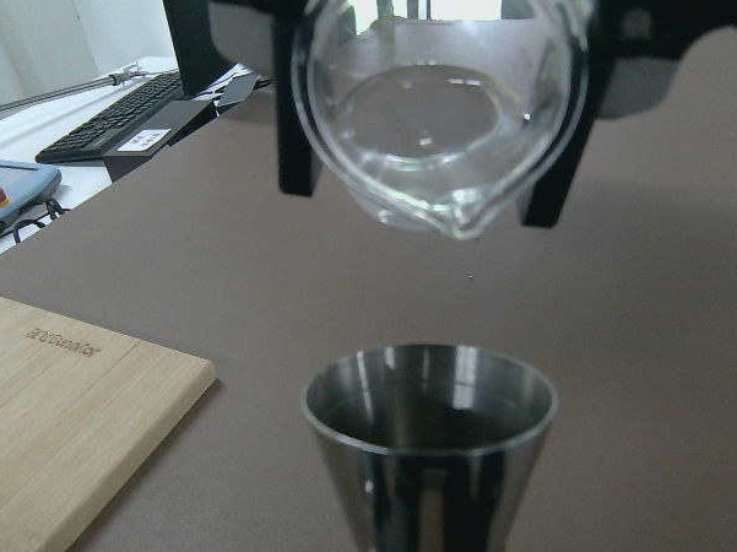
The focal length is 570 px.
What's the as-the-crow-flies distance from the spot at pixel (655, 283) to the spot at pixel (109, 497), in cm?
40.4 centimetres.
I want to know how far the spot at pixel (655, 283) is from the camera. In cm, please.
43.8 centimetres.
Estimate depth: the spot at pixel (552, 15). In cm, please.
12.3 centimetres.
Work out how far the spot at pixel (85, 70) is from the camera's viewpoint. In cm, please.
210.3 centimetres.
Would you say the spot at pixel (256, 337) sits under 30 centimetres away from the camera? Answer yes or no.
No.
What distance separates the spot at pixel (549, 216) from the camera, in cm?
16.3 centimetres.
